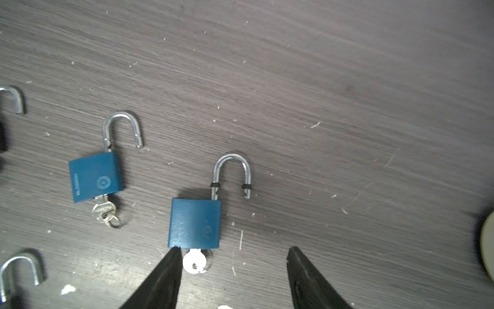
1. If I put my fingers on the left side of the small blue padlock seen at 95,171, from the camera's view, are they between the small blue padlock seen at 95,171 and the small silver key seen at 194,259?
no
2. If a hand at the photo's centre reaches for the small blue padlock seen at 95,171, does it go left or right?
left
3. Measuring in pixels up from the bottom edge of the photo, is the small blue padlock seen at 95,171 at a lesser height than the small silver key seen at 194,259?
no
